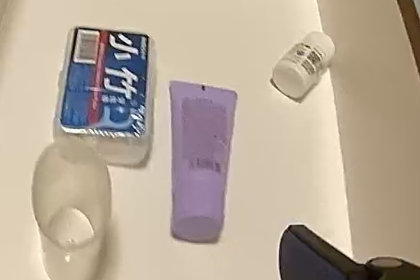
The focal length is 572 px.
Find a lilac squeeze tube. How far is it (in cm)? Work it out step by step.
Pixel: (201, 158)
Edges: (171, 160), (229, 166)
Apparent size = √((229 − 171)² + (166 − 160)²) = 58 px
Physical size ≈ 3.4 cm
Distance = focal length × physical size ÷ apparent size = 572 × 3.4 ÷ 58 = 33.5 cm
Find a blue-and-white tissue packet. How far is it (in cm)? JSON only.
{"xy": [106, 93], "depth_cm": 33.0}
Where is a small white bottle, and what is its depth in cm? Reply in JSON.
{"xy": [302, 61], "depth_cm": 36.8}
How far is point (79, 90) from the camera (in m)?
0.330
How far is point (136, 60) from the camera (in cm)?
34.7
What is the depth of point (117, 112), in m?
0.324
